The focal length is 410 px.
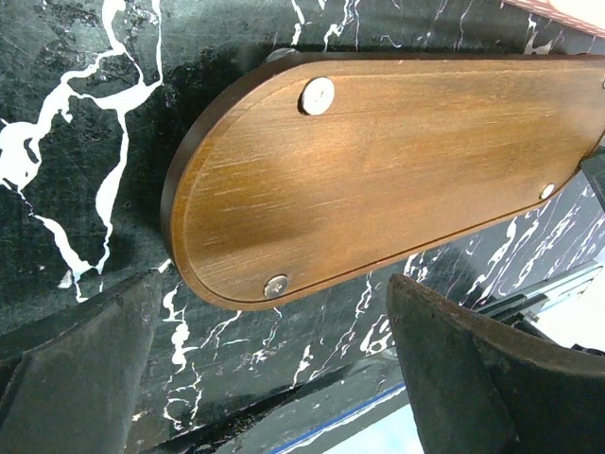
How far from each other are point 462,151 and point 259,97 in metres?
0.121

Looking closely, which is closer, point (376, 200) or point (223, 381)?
point (376, 200)

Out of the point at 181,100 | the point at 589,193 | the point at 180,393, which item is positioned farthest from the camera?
the point at 589,193

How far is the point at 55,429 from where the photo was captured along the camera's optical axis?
0.076 meters

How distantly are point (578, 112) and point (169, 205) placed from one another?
0.245 meters

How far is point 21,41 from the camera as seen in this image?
3.81 inches

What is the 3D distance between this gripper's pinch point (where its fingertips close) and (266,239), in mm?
15

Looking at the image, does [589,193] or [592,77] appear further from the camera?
[589,193]

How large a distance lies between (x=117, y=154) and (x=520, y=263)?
437 millimetres

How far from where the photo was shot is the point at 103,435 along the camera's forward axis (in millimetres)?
98

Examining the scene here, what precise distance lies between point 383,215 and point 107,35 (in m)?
0.132

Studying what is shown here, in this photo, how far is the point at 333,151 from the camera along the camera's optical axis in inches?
5.80

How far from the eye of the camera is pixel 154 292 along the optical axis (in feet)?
0.461

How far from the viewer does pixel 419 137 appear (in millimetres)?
172

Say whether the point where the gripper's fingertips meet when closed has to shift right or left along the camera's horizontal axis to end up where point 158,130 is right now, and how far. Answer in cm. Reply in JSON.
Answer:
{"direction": "left", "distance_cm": 3.6}

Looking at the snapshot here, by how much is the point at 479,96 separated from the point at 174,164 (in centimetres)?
13.4

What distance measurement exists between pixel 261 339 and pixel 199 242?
117 mm

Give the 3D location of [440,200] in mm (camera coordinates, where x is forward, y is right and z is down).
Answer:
(215, 71, -13)

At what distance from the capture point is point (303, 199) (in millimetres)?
153

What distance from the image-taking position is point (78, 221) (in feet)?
0.430

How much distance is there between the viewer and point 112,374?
10.4cm

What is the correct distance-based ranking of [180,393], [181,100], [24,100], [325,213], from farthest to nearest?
[180,393] > [325,213] > [181,100] > [24,100]

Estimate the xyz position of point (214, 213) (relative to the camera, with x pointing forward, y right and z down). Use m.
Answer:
(0.132, -0.029, -0.004)

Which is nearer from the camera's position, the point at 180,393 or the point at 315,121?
the point at 315,121

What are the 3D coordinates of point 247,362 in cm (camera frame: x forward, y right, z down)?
(23.9, -3.3, 8.0)

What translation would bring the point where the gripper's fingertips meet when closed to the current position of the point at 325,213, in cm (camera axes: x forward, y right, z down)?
(1.7, 2.0, -2.5)

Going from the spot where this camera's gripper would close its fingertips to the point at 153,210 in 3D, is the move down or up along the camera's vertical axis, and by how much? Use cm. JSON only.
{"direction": "up", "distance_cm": 2.5}
